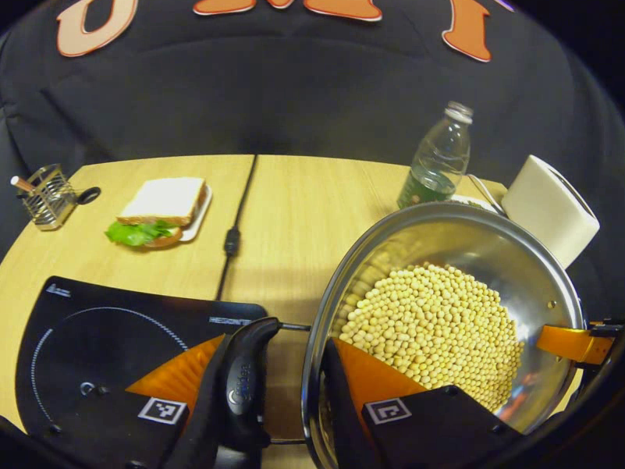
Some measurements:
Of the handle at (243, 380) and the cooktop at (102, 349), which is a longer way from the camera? cooktop
